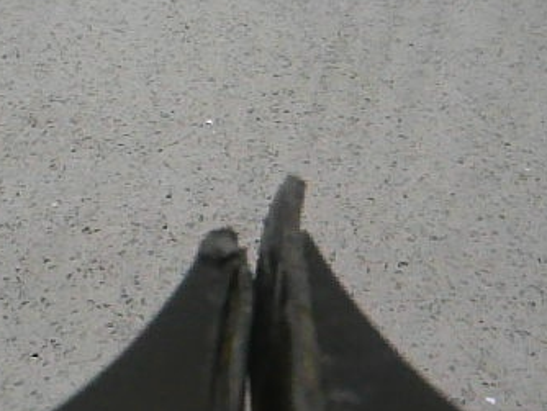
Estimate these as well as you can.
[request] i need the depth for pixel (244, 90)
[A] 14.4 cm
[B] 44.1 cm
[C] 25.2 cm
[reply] B
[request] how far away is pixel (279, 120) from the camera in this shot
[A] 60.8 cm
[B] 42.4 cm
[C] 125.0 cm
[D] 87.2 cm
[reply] B
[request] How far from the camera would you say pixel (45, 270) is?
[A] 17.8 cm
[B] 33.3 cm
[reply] B
